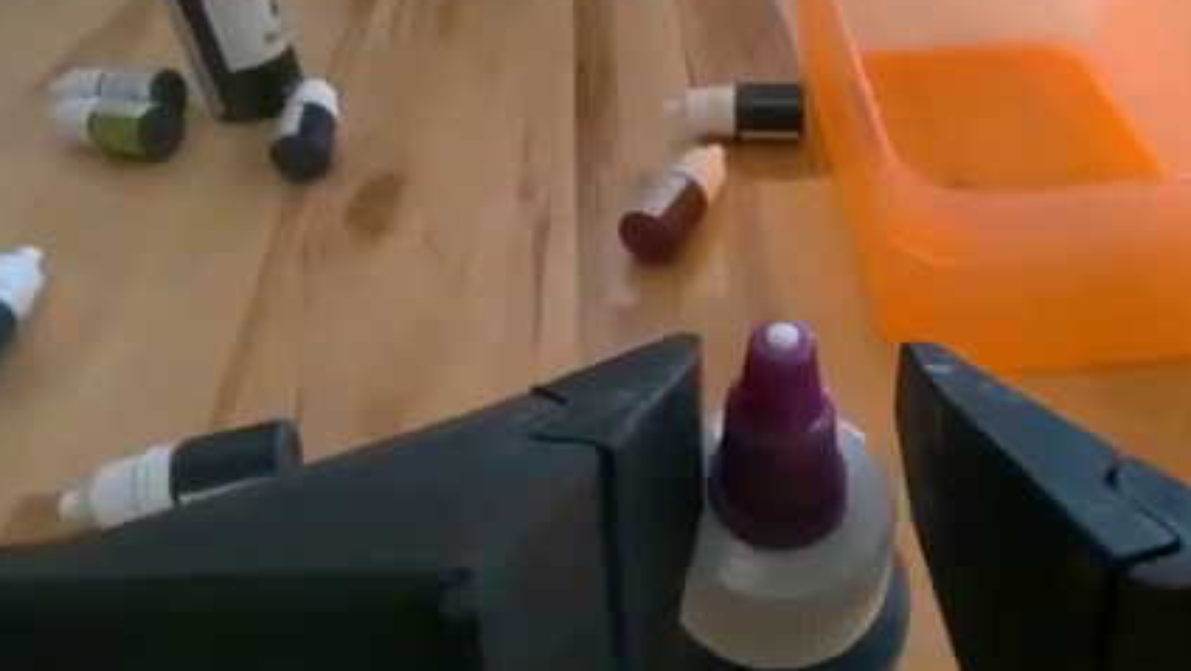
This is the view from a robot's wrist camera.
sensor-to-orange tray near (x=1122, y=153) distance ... 12.2 in
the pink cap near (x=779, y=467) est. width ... 0.4 in
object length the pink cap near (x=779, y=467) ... 0.9 in
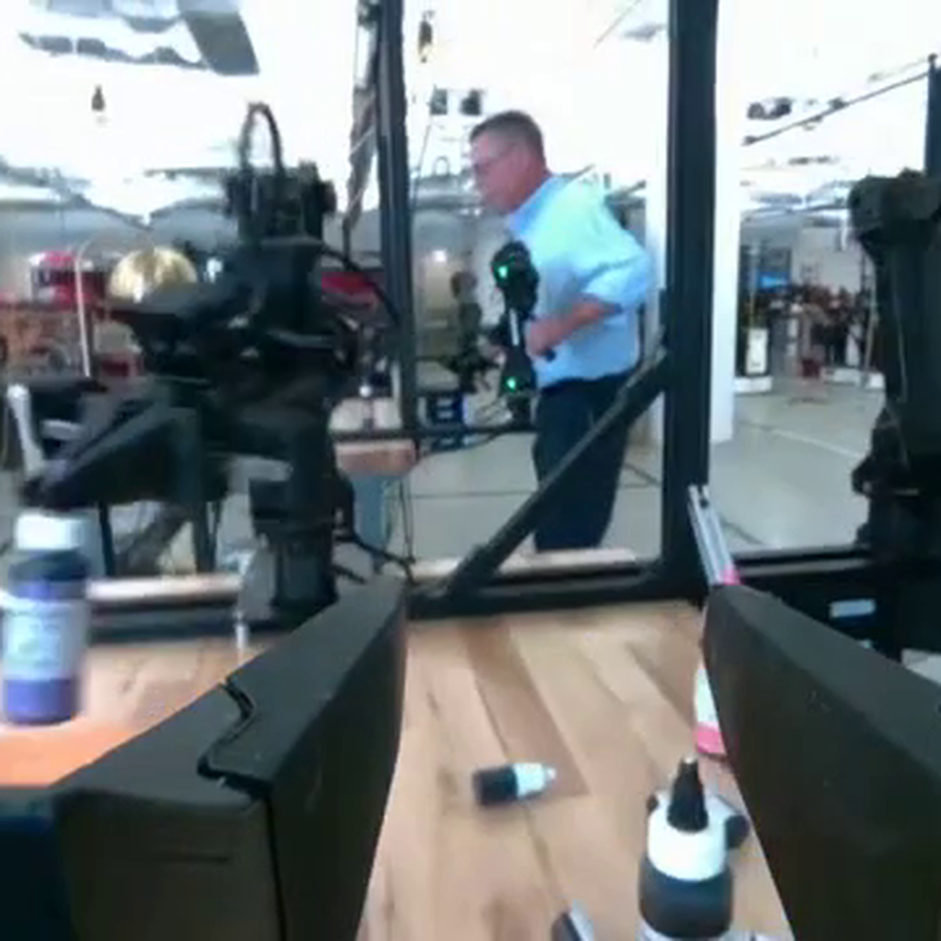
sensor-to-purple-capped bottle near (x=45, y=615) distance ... 14.4 in
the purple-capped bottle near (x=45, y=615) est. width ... 1.4 in
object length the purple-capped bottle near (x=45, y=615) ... 3.6 in
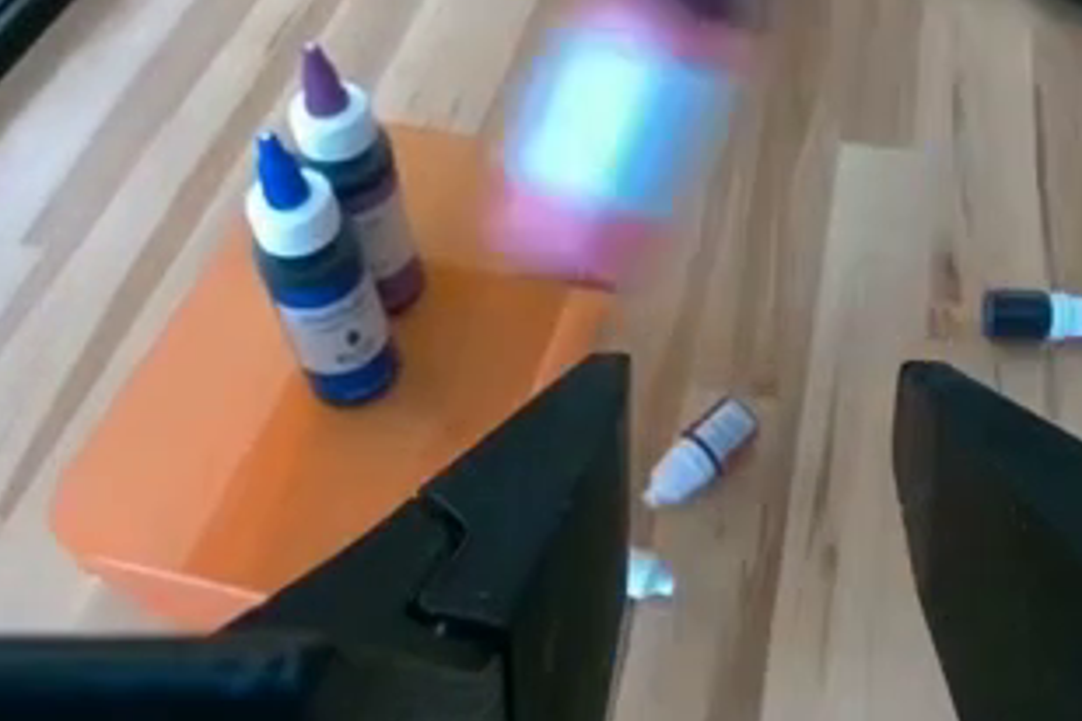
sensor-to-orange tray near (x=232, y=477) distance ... 15.9 in
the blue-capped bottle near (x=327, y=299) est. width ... 1.2 in
